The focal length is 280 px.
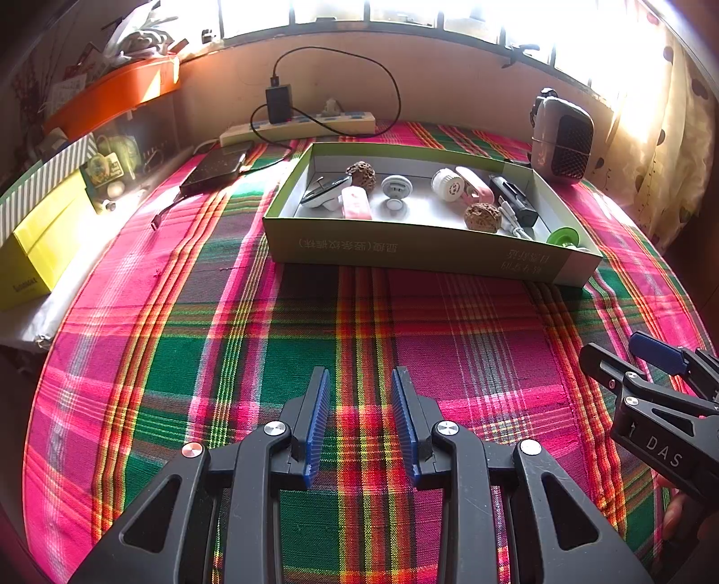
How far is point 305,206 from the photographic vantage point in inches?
8.64

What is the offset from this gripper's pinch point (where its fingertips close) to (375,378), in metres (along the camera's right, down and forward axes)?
(0.008, 0.000, -0.001)

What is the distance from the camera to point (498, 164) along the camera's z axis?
0.237m

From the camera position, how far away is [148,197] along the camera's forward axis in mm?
270

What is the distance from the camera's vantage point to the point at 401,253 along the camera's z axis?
0.542 ft

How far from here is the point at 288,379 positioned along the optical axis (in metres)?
0.128

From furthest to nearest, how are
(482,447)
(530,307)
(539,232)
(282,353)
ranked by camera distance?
(539,232), (530,307), (282,353), (482,447)

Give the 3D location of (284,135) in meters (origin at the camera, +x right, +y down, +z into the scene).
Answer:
(-0.118, -0.268, 0.366)

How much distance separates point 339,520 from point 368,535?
0.014 m

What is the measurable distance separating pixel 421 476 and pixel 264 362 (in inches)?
3.83

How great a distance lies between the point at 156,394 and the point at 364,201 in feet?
0.591

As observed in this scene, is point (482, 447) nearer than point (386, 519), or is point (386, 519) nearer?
point (482, 447)

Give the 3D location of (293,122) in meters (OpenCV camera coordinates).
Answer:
(-0.106, -0.292, 0.364)

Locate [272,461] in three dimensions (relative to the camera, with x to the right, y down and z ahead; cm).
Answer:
(-2.5, 4.5, 6.8)

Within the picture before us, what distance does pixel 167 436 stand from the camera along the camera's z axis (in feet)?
0.339

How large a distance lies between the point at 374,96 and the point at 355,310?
48.4cm

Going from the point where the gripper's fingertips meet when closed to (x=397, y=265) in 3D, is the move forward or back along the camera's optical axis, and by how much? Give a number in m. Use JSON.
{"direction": "forward", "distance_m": 0.043}

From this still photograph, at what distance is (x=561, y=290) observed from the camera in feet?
0.549

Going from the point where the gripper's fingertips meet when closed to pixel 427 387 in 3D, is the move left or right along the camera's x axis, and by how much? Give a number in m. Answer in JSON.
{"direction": "right", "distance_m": 0.033}

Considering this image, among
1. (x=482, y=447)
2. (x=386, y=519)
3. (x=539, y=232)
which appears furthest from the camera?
(x=539, y=232)

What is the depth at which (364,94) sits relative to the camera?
41.8 cm

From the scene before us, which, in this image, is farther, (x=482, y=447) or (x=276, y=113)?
(x=276, y=113)

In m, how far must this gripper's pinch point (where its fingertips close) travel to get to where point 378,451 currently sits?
0.037

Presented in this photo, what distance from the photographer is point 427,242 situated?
157 mm

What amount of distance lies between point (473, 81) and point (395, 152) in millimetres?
380

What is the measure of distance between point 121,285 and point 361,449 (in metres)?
0.226
